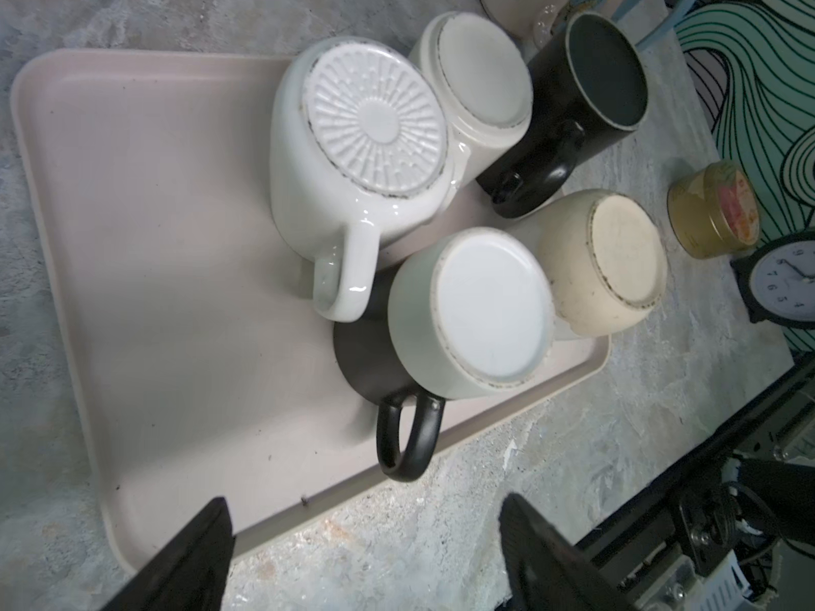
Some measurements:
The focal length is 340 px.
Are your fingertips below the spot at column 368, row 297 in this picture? yes
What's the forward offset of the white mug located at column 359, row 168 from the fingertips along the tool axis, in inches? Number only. 3.9
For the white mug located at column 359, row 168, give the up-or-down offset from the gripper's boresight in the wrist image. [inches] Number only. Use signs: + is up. +2.9
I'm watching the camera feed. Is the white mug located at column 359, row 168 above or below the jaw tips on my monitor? above
